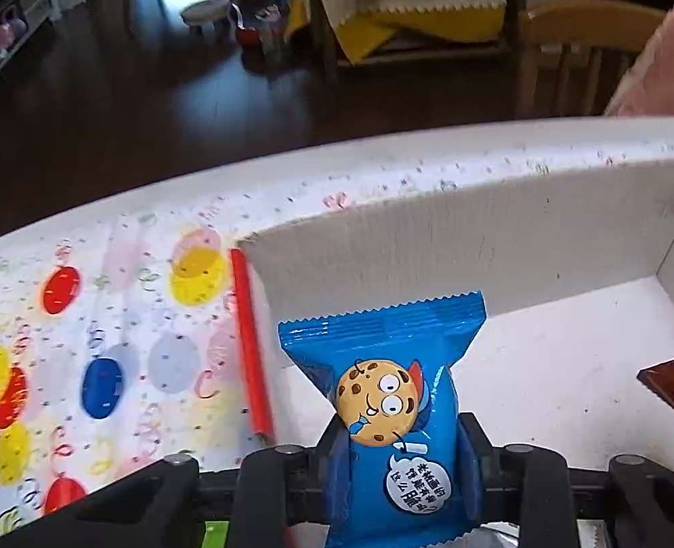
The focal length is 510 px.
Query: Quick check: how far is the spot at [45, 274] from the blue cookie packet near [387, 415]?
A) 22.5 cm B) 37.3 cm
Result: B
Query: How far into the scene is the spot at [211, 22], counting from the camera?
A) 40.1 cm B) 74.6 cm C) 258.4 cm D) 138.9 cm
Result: C
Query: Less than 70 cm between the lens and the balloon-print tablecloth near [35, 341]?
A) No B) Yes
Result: B
